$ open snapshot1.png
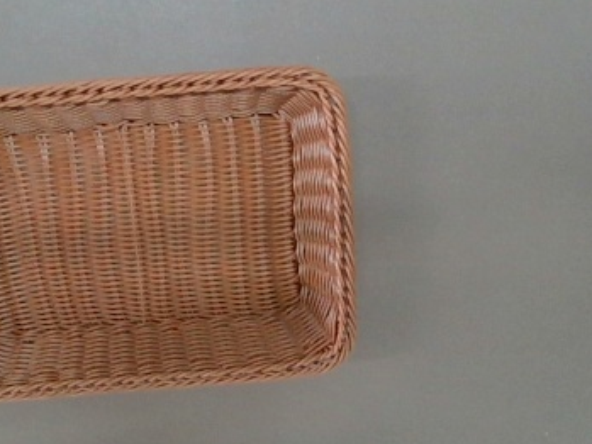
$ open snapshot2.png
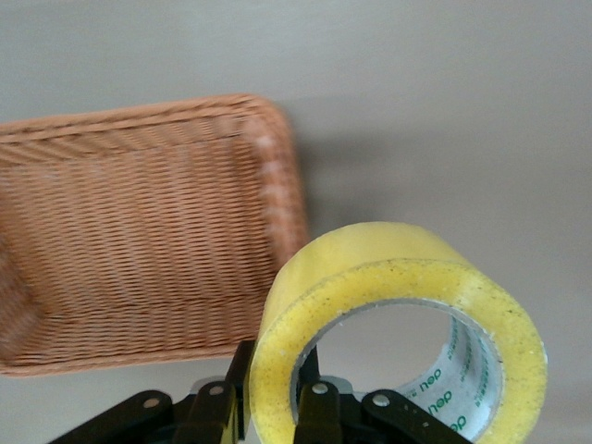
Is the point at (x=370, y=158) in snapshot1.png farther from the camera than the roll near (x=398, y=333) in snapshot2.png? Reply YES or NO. YES
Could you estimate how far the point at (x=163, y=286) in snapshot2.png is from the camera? about 39.6 centimeters
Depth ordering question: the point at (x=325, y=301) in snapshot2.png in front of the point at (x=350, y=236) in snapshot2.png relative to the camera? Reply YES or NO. YES
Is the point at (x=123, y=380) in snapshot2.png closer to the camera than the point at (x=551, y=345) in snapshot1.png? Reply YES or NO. YES
